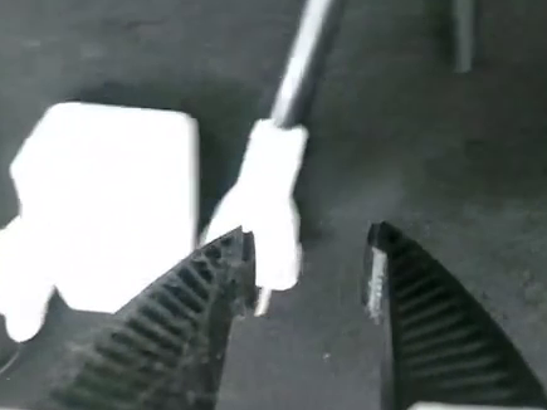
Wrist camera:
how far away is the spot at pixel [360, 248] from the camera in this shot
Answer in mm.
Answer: Approximately 142 mm
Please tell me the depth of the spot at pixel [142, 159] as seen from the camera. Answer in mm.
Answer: Approximately 120 mm
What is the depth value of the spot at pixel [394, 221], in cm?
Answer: Approximately 13.6 cm
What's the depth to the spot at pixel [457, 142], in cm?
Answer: Approximately 12.0 cm
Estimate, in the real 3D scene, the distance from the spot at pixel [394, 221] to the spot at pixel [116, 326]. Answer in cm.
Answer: Approximately 6.8 cm
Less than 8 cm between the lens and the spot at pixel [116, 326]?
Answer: No
